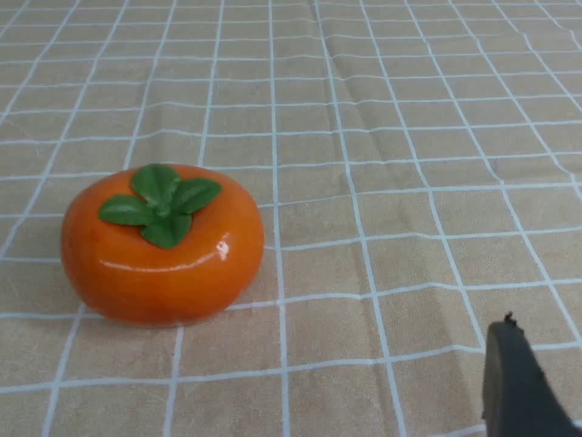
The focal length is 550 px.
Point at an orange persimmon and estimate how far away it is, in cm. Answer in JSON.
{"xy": [160, 267], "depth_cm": 22.5}
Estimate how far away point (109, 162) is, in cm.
35.5
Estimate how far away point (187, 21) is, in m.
0.524
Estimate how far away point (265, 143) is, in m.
0.378
